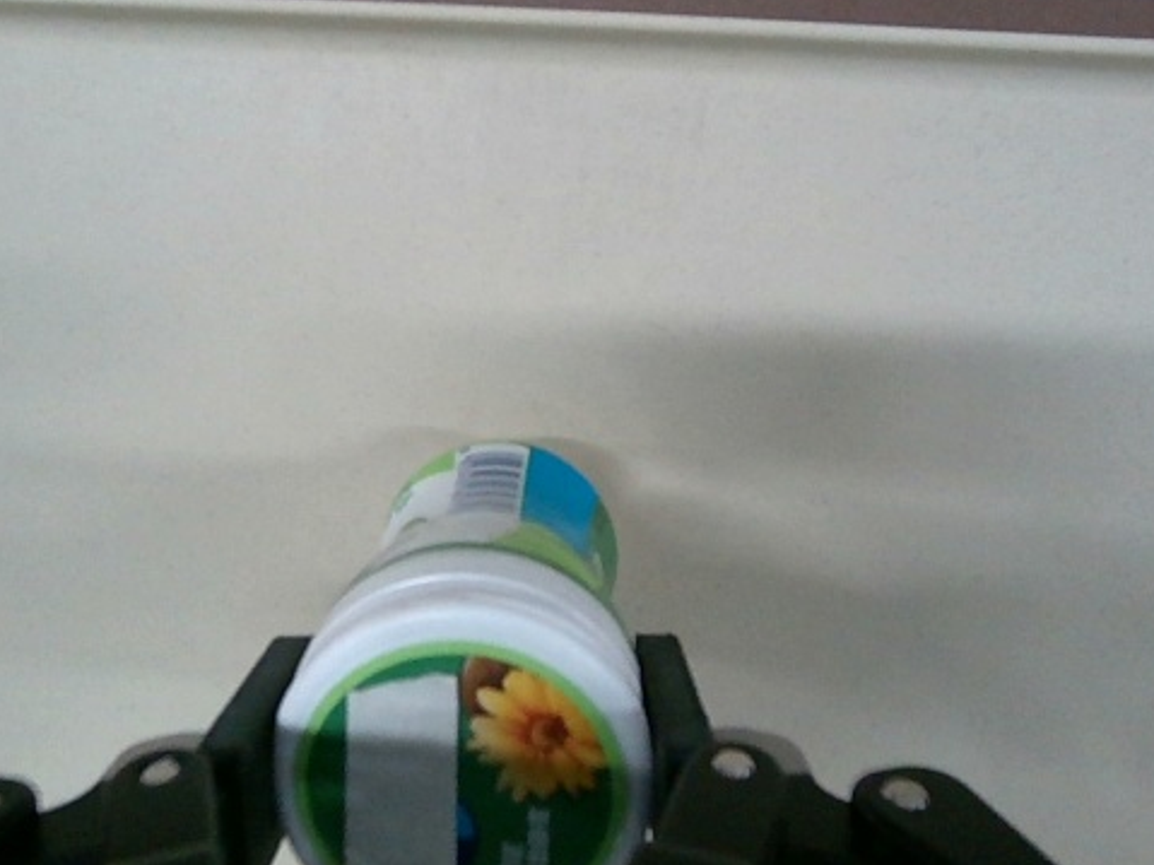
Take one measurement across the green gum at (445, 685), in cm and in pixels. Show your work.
Real span ~ 4.9 cm
Edge pixels: (287, 685), (639, 685)
Span in the image = 639 - 287 = 352 px
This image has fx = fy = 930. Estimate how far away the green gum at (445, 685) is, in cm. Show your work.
Depth = focal length * real span / span in the image = 930 * 4.9 / 352 = 12.9 cm
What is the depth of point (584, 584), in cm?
14.4
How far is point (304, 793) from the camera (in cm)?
12.7
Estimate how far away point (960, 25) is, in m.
0.206
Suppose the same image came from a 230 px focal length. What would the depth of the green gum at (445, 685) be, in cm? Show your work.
Depth = focal length * real span / span in the image = 230 * 4.9 / 352 = 3.2 cm
